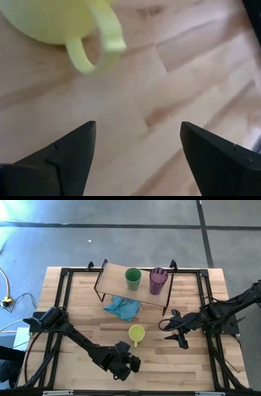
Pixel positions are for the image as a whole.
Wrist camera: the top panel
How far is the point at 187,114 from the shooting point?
26.0cm

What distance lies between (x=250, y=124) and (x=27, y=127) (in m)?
0.399

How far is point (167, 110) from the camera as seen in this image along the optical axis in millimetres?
238

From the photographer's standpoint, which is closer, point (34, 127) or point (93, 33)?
point (34, 127)

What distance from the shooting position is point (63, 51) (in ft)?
0.563

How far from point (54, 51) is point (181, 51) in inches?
7.53

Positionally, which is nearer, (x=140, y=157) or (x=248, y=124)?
(x=140, y=157)

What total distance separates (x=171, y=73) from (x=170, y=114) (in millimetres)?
59

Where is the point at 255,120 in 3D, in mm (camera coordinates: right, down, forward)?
(269, 49, 381)

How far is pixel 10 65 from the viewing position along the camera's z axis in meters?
0.143

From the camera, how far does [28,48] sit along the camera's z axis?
154mm

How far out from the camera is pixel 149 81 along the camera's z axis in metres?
0.228

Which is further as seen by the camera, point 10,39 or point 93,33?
point 93,33

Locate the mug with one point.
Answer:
[54, 19]

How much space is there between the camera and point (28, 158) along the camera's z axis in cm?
6.0

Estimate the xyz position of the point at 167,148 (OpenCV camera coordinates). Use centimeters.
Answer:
(4.8, 6.4, 22.6)

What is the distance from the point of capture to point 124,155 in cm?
18.9

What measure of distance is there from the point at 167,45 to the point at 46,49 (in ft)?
0.555
